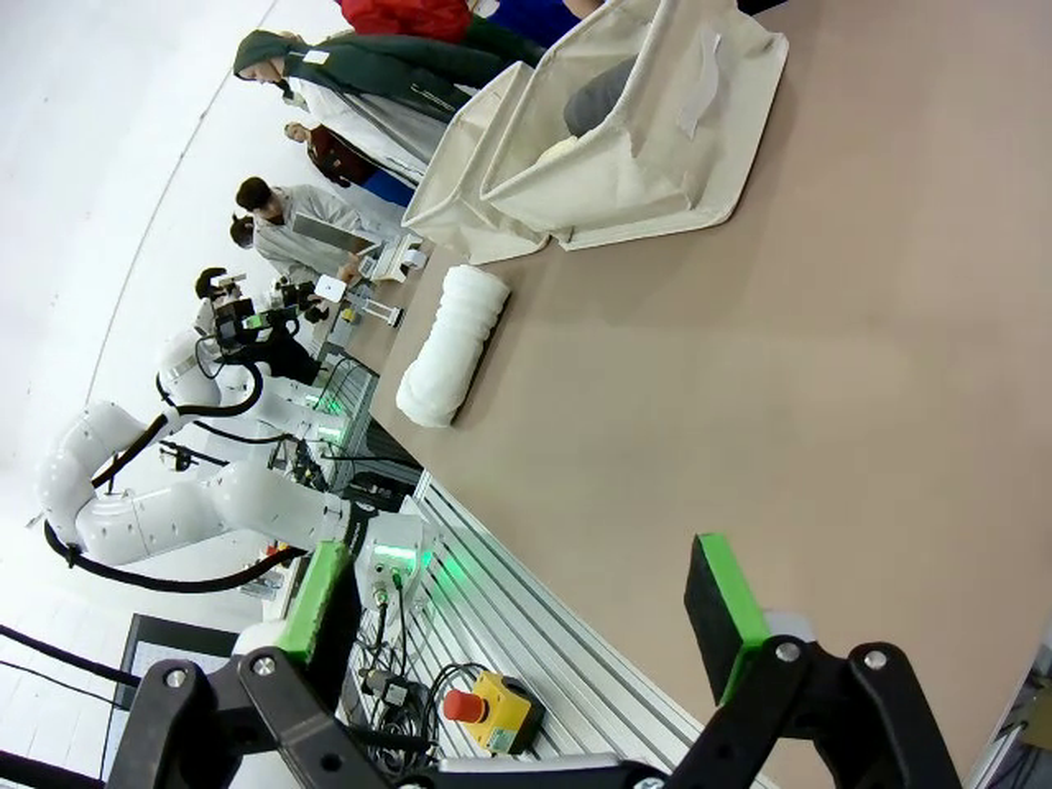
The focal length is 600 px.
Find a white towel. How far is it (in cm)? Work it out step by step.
Pixel: (436, 382)
Edge pixels: (418, 422), (483, 271)
Span in pixels = sqrt((483 - 418)^2 + (422 - 271)^2) = 164 px
Physical span: about 20.7 cm
Distance = focal length * physical span / span in pixels = 600 * 20.7 / 164 = 75.7 cm
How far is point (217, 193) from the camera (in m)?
3.950
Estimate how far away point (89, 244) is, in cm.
353.7
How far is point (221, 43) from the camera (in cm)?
371.8
